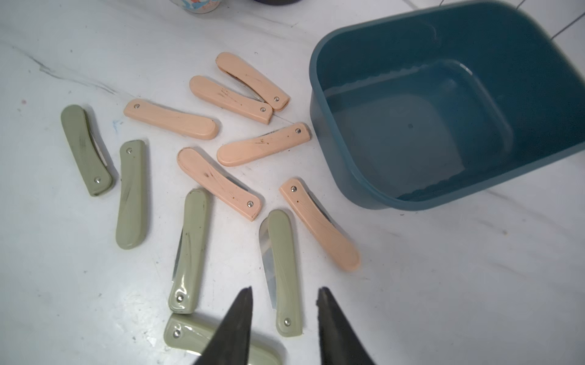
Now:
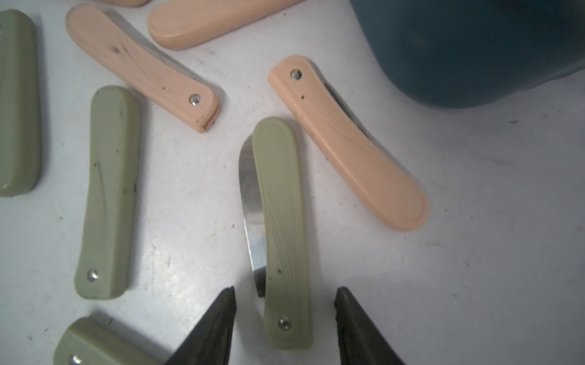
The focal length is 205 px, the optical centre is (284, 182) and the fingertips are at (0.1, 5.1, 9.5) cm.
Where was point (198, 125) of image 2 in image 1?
[252, 218]
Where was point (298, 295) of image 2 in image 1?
[294, 306]
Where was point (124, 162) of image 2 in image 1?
[203, 232]
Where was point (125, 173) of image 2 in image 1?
[203, 239]
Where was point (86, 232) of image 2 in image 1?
[178, 273]
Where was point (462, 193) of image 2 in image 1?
[378, 251]
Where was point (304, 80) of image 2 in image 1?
[298, 192]
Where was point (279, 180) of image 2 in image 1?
[284, 244]
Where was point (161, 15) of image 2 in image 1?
[226, 150]
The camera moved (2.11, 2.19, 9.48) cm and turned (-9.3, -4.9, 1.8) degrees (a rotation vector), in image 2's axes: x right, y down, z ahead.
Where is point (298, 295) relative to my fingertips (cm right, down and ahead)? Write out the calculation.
In image 1: (294, 306)
Lens distortion: small, but non-square pixels can throw off triangulation
Depth by eye ≈ 8.9 cm
Right of the camera ≈ 0.6 cm
Down from the camera ≈ 4.6 cm
Offset = (right, down, depth) − fingertips = (0.6, 4.6, 8.9) − (0.1, 5.1, 9.5) = (0.5, -0.5, -0.6) cm
Between the fingers? yes
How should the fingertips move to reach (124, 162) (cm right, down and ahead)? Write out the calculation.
In image 1: (203, 232)
Lens distortion: small
Corrected for the turn = (203, 232) rotated by (9.3, 4.9, -1.8) degrees = (225, 199)
Parallax in x = 225 − 124 = 101 px
Pixels from centre = 225 − 284 = -59 px
Depth = (focal length × move right − pixels from centre × move ahead) / parallax = (205 × 2.11 − (-59) × 9.48) / 101 = (432.55 − (-559.32)) / 101 = 991.87 / 101 = 9.8 cm
Right of the camera = (x − centre x) × depth / focal length = (124 − 284) × 9.8 / 205 = -7.6 cm
Down from the camera = (y − centre y) × depth / focal length = (162 − 182) × 9.8 / 205 = -1.0 cm
Offset = (right, down, depth) − fingertips = (-7.6, -1.0, 9.8) − (0.1, 5.1, 9.5) = (-7.7, -6.1, 0.3) cm
Between the fingers? no
